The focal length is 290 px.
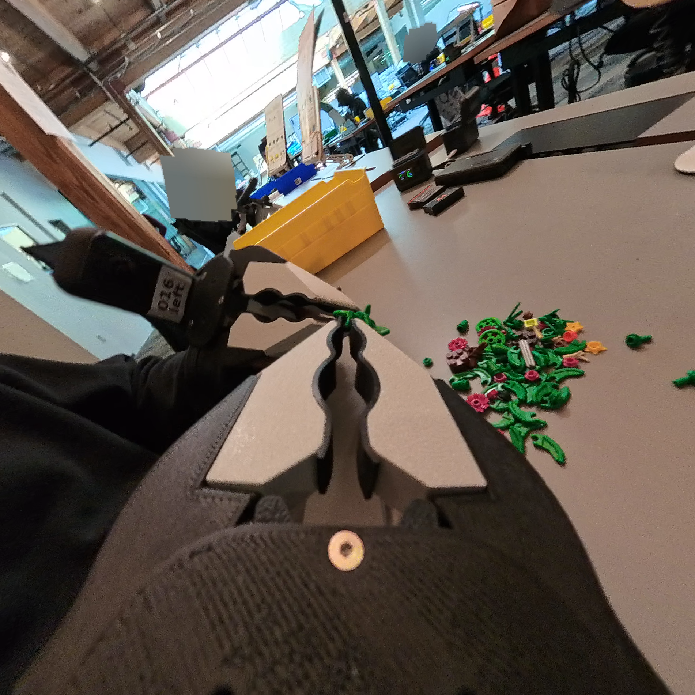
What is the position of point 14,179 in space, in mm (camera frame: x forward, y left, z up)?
(3982, 4482, 2256)

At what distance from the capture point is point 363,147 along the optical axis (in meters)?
4.273

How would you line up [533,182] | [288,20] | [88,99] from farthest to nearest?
[288,20] > [88,99] > [533,182]

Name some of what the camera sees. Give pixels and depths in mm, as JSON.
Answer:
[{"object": "beige tabletop", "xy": [529, 242], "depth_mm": 291}, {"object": "yellow bin", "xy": [320, 220], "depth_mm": 491}]

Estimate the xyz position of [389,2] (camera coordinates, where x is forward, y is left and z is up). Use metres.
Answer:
(4.913, -0.712, 5.761)

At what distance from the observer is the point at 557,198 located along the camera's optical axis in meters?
0.321

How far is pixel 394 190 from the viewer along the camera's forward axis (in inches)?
26.98

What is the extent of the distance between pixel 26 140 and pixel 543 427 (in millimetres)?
2197

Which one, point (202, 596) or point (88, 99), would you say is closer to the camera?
point (202, 596)

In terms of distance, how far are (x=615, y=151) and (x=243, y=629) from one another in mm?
498

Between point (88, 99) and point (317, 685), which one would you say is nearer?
point (317, 685)

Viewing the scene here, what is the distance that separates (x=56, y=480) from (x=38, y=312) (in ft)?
13.932

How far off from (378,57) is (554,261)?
665.9cm

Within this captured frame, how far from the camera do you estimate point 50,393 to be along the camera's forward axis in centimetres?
28.8

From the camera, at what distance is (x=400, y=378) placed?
0.311ft

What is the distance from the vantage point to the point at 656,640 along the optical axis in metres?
0.101

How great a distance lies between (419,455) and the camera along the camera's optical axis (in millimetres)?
70

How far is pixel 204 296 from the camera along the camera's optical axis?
23.6cm
